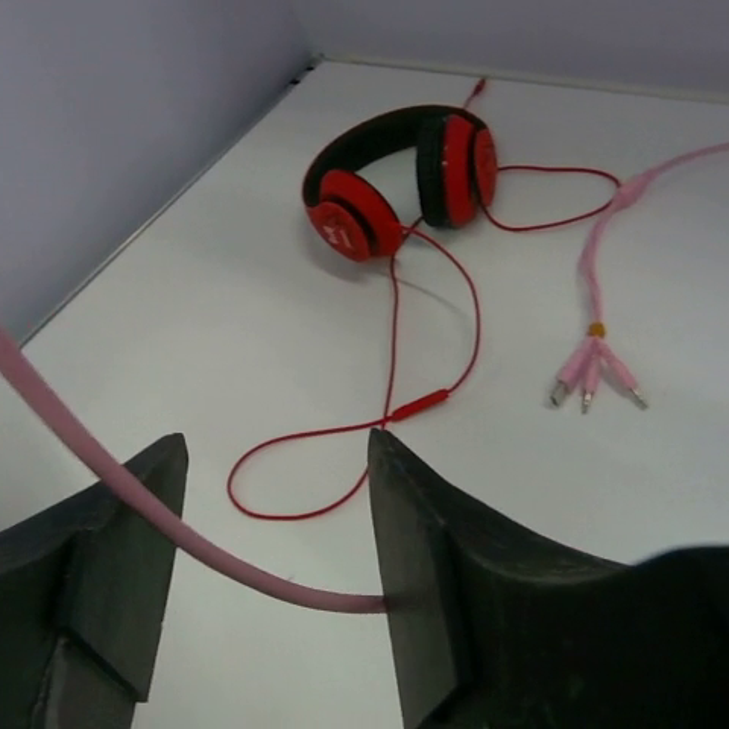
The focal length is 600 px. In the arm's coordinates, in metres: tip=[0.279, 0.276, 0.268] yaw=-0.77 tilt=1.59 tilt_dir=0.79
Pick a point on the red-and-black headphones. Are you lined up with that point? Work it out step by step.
Red-and-black headphones: at (350, 213)
Spot straight below the gripper: (454, 682)
Offset right in the picture ≈ -0.009 m
Offset up in the picture ≈ 0.318 m
Picture right, in the arm's axes = (cos(yaw), sin(yaw)) = (cos(-0.77), sin(-0.77)) = (0.718, -0.696)
Picture up, in the arm's axes = (-sin(yaw), cos(yaw)) = (0.696, 0.718)
Move = offset right · picture right + offset up · picture up = -0.009 · (0.718, -0.696) + 0.318 · (0.696, 0.718) = (0.215, 0.235) m
Target = tip + move = (0.279, 0.276) + (0.215, 0.235) = (0.494, 0.511) m
Distance to move = √(0.215² + 0.235²) = 0.319 m
Lined up (within 0.02 m)? 0.319 ≥ 0.02, so no
